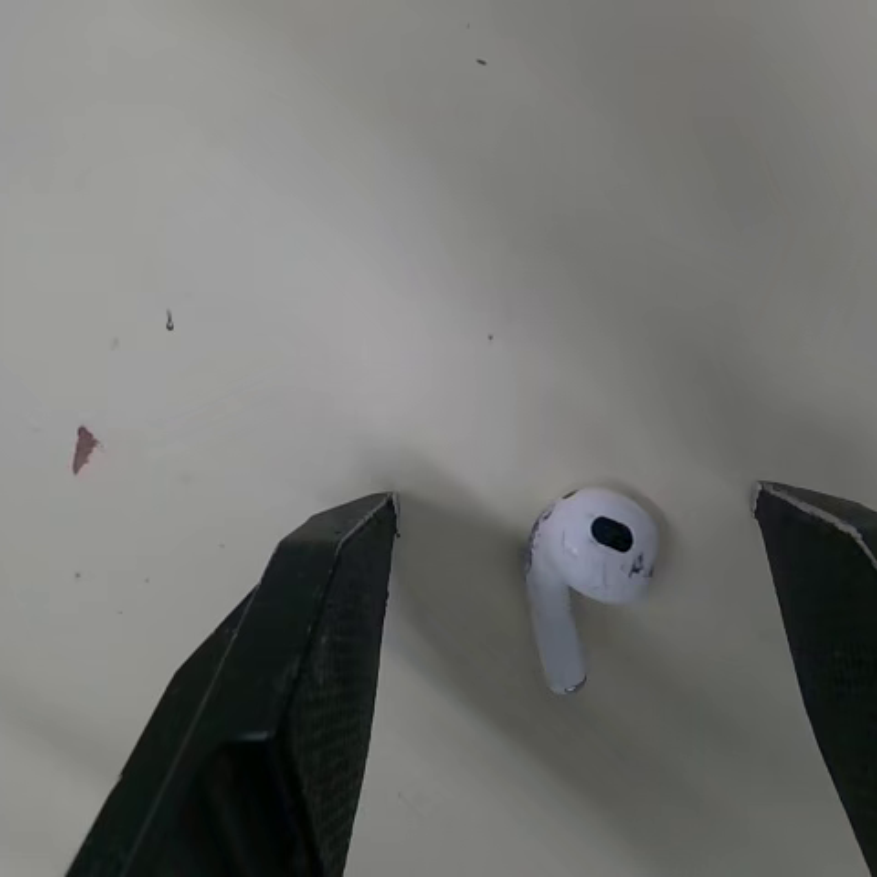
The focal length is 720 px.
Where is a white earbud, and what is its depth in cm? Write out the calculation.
Location: (596, 539)
Edges: (535, 639), (628, 499)
Size in pixels = sqrt((628 - 535)**2 + (639 - 499)**2) = 168 px
True size ~ 2.6 cm
Depth = focal length * true size / size in pixels = 720 * 2.6 / 168 = 11.1 cm
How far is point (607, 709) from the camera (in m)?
0.113
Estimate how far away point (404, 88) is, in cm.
9.7
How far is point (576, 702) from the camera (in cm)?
11.3
